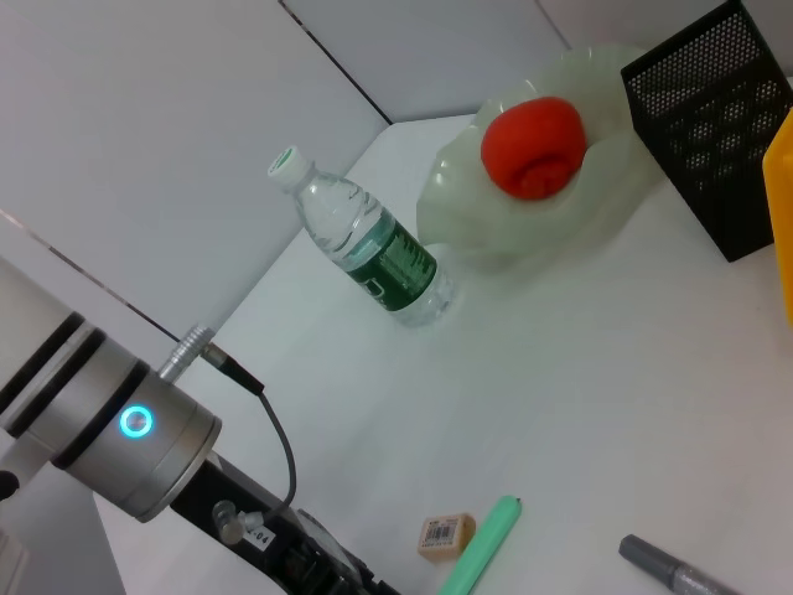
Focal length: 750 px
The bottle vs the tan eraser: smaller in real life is the tan eraser.
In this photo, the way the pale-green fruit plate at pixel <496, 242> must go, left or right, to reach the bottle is left.
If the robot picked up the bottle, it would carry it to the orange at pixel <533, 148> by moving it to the right in the frame.
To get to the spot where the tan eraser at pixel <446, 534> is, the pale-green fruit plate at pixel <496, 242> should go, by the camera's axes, 46 mm left, 181 mm down and 140 mm back.
